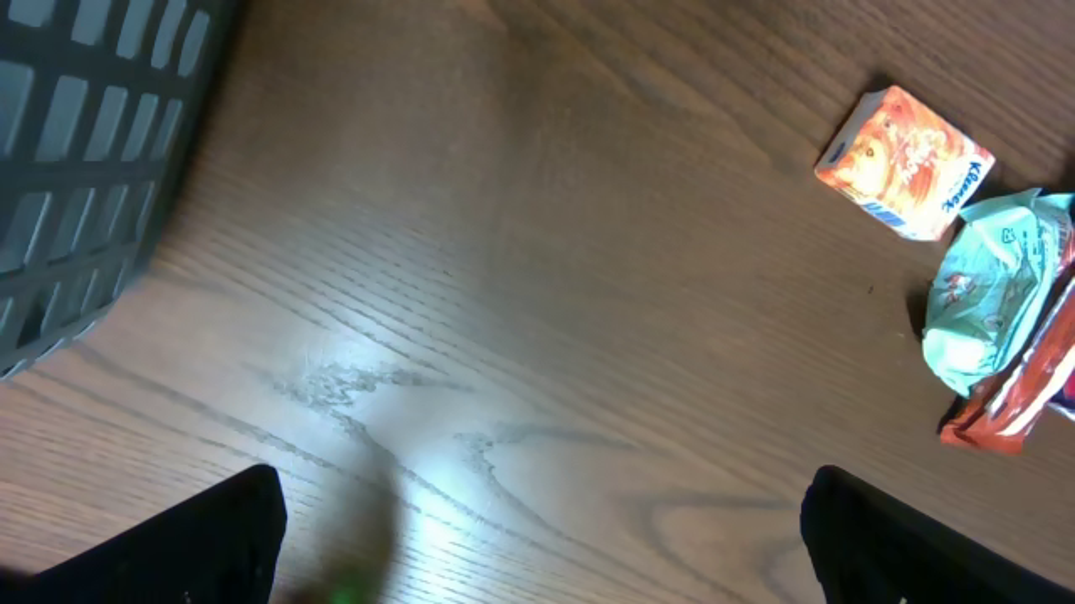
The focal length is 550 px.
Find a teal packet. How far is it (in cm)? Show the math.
Position in the image: (1010, 252)
Opposite edges: (954, 388), (1033, 190)
Span in pixels = √((1033 - 954)² + (388 - 190)²) = 213 px
Actual span ≈ 12.2 cm
Depth = focal length · actual span / span in pixels = 550 · 12.2 / 213 = 31.5 cm
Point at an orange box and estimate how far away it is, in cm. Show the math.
Position in the image: (904, 165)
Opposite edges: (846, 123), (961, 204)
Span in pixels = √((961 - 846)² + (204 - 123)²) = 141 px
Actual span ≈ 7.4 cm
Depth = focal length · actual span / span in pixels = 550 · 7.4 / 141 = 28.9 cm
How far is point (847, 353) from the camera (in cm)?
33.6
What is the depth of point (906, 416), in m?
0.350
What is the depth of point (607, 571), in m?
0.354
